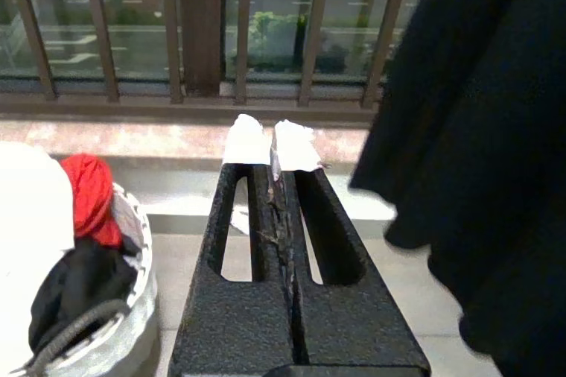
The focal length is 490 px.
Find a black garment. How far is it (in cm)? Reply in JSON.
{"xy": [91, 279], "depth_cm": 68.8}
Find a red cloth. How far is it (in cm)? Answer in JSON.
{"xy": [87, 168], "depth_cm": 79.2}
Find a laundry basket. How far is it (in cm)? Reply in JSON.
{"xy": [100, 373], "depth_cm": 69.6}
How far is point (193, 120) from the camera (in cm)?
100.0
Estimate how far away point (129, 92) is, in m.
1.000
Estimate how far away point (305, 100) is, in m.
0.959
